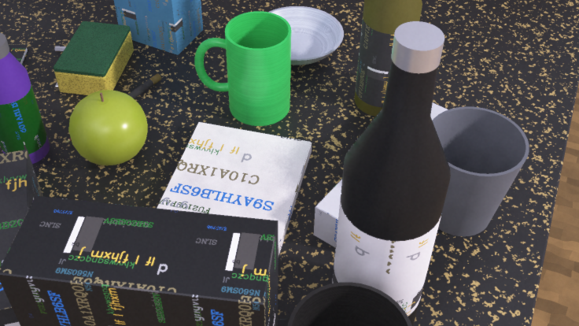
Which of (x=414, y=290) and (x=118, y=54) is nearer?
(x=414, y=290)

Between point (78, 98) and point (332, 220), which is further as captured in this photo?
point (78, 98)

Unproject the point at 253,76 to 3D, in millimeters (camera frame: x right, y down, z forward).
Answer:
(-38, -92, 767)

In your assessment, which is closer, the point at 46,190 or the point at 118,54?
the point at 46,190

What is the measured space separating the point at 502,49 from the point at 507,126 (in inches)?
10.82

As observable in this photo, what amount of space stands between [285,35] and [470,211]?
276 millimetres

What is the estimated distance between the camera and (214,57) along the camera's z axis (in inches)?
35.63

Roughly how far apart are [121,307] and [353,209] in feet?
0.595

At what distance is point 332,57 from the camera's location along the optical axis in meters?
0.908

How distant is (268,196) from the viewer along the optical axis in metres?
0.724

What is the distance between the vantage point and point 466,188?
0.648 meters

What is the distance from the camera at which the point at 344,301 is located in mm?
553

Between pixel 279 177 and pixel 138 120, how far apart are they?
15.7 centimetres

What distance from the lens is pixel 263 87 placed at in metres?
0.778

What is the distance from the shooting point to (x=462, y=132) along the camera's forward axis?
70.8 centimetres

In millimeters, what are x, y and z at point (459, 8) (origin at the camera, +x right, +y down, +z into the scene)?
(233, -212, 989)

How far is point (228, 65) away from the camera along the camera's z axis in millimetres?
783
